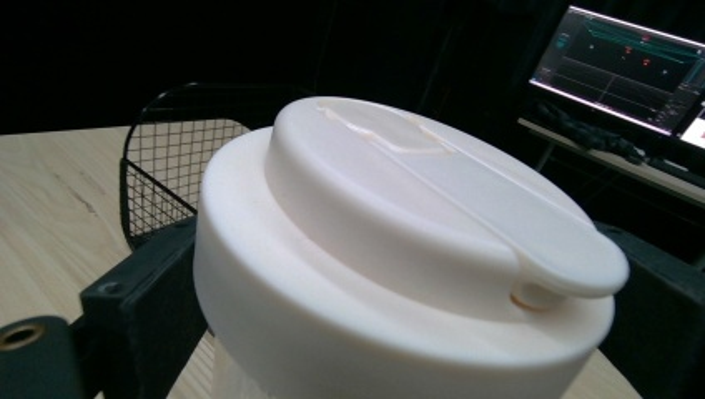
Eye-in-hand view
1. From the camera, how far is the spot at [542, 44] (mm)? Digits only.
1601
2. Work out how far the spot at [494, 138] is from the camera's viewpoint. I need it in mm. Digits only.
1665
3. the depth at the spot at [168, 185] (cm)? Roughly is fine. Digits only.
47
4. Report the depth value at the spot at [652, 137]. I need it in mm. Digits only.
1504
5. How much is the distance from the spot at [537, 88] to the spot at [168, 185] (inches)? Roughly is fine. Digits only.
68
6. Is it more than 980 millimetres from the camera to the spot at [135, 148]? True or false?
false
